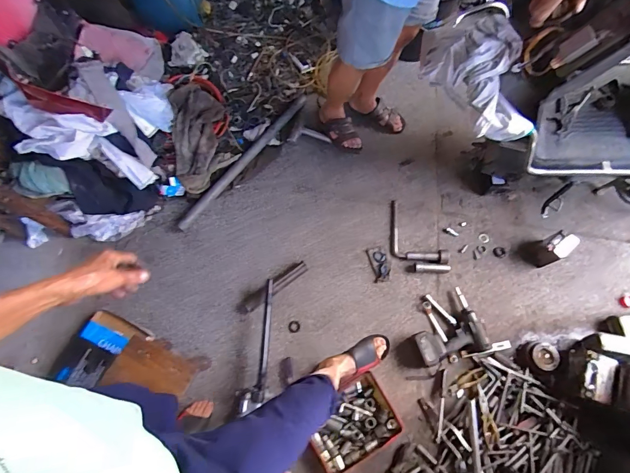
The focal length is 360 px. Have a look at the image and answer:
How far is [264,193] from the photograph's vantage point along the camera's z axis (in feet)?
4.772

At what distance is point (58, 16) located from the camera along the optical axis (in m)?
1.219

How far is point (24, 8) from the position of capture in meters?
1.138

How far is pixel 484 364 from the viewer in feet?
3.962

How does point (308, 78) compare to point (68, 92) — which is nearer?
point (68, 92)

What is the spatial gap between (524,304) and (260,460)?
113.7 cm

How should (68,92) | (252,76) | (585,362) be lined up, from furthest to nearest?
(252,76) > (68,92) > (585,362)

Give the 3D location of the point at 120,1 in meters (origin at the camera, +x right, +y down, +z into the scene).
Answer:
(-0.810, -0.978, 1.478)

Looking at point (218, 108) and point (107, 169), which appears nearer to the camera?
point (107, 169)

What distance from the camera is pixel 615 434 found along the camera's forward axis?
1.007m

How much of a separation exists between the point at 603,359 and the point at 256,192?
4.308ft

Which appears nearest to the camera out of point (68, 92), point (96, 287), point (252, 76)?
point (96, 287)

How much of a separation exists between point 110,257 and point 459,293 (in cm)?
113.5

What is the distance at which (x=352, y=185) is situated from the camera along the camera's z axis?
56.94 inches

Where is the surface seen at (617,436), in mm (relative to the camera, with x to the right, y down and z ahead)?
(852, 564, 1002)

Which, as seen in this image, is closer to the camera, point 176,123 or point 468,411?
point 468,411

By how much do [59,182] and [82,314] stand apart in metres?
0.455

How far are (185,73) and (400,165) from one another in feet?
3.345

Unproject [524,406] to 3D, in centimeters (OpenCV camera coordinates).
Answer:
(67.7, 54.9, 114.9)

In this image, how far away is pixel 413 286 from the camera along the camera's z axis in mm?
1323

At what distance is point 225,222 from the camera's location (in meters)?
1.400

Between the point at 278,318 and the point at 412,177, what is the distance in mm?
791

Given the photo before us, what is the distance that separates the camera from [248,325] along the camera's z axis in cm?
126.1
